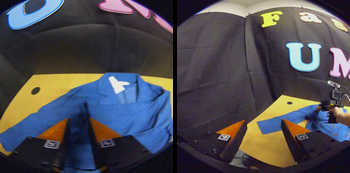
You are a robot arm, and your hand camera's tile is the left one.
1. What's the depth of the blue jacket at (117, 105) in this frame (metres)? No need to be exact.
Approximately 0.21 metres
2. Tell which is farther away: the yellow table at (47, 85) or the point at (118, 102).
The yellow table at (47, 85)
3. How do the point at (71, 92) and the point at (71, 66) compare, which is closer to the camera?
The point at (71, 92)
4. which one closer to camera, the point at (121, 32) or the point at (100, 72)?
The point at (121, 32)
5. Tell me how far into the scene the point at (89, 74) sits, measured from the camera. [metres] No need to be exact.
Approximately 0.34 metres
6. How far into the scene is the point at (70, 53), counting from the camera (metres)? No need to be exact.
Approximately 0.28 metres
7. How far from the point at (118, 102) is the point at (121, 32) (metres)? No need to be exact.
Approximately 0.24 metres
